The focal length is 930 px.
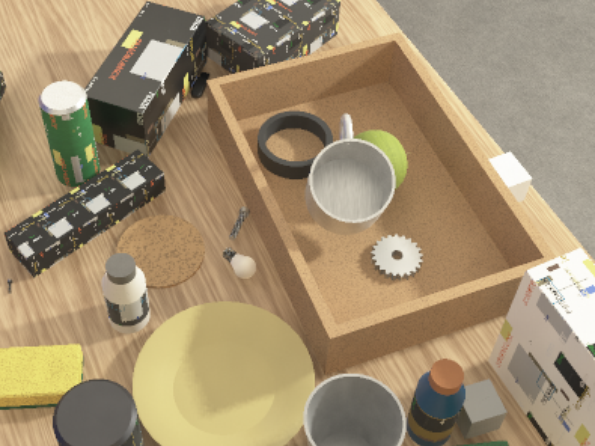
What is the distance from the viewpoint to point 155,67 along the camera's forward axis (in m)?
1.124

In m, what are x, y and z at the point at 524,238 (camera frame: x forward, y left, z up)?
(1.013, -0.243, -0.016)

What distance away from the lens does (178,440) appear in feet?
2.981

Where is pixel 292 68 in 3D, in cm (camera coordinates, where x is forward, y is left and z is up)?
(114.7, 0.6, 19.1)

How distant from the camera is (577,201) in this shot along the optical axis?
209.5 centimetres

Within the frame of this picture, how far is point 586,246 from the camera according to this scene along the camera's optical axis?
202.1 cm

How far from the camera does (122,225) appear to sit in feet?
3.540

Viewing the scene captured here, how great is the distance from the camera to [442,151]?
1.144 metres

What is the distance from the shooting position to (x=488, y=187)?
3.469ft

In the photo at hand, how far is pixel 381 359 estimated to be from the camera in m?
0.990

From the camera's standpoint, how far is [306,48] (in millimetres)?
1249

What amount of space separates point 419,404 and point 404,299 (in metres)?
0.171

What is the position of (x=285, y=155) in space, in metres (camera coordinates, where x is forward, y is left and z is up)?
(1.150, 0.015, 0.083)
